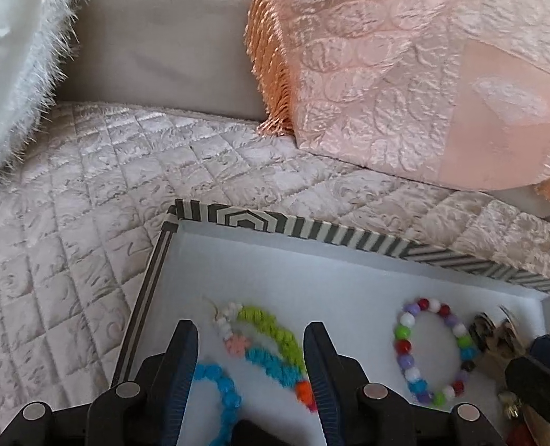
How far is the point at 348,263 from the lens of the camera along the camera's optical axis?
0.208 m

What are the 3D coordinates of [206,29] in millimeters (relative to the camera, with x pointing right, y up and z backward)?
(-58, 179, -252)

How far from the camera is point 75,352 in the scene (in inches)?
6.19

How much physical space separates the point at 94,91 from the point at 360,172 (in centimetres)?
30.1

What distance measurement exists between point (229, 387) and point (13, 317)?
0.514 feet

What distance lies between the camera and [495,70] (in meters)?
0.192

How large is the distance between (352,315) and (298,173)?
0.126 metres

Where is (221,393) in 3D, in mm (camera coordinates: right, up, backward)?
(-27, -90, -151)

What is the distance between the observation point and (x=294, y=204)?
24.0 centimetres

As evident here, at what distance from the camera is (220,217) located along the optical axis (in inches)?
7.44

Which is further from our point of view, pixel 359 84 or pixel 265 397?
pixel 359 84

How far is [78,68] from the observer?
282 mm

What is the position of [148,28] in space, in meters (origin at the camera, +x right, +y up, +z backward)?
(-0.116, 0.193, -0.255)

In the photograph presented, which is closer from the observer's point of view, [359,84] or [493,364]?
[493,364]

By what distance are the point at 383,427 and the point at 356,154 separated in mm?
245

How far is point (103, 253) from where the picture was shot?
0.651 ft

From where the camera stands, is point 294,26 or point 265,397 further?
point 294,26

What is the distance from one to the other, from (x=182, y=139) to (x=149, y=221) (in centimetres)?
10.0

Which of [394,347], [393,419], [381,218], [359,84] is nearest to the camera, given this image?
[393,419]

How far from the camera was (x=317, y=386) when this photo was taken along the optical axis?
0.092 meters

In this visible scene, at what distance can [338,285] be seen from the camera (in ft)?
0.654

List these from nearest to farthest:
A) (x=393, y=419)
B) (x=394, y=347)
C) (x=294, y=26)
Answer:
(x=393, y=419)
(x=394, y=347)
(x=294, y=26)

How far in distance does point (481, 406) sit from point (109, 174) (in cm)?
33.4
